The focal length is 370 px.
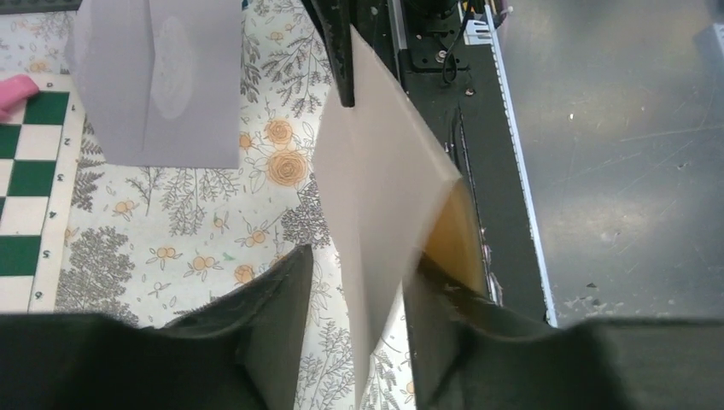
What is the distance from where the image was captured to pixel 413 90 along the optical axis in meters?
0.426

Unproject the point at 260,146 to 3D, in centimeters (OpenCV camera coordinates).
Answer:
(-10.9, -6.6, 38.8)

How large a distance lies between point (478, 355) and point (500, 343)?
0.46 inches

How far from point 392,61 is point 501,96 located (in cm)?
13.8

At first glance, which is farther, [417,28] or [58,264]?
[417,28]

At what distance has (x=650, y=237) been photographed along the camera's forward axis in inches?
16.66

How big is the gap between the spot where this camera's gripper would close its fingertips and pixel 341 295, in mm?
225

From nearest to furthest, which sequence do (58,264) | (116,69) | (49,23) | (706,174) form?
1. (58,264)
2. (116,69)
3. (49,23)
4. (706,174)

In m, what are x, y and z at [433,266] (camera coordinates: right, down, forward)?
(0.022, 0.018, 0.117)

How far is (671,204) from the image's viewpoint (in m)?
0.438

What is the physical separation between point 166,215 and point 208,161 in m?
0.067

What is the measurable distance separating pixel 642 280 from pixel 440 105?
0.301m

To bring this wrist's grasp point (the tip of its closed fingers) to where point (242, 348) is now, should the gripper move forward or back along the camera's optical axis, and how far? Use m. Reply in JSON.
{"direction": "back", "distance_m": 0.081}

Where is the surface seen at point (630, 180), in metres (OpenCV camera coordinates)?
(0.322, -0.034, 0.438)

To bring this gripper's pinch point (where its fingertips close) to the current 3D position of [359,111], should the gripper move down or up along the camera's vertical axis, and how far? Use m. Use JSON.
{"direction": "up", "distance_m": 0.059}

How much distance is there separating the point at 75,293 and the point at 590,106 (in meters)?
0.598

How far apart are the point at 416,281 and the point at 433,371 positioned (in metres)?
0.034

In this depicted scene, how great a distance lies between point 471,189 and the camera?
407mm

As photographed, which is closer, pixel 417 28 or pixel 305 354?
pixel 305 354

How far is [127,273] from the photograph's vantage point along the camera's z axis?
341mm

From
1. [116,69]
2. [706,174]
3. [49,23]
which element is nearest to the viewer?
[116,69]

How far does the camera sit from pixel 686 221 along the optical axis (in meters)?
0.435

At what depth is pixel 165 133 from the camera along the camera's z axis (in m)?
0.366

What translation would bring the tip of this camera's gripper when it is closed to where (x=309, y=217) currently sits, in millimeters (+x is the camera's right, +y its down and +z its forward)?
(-54, -10, 228)

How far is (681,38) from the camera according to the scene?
1.653 ft

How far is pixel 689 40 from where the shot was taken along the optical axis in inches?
19.87
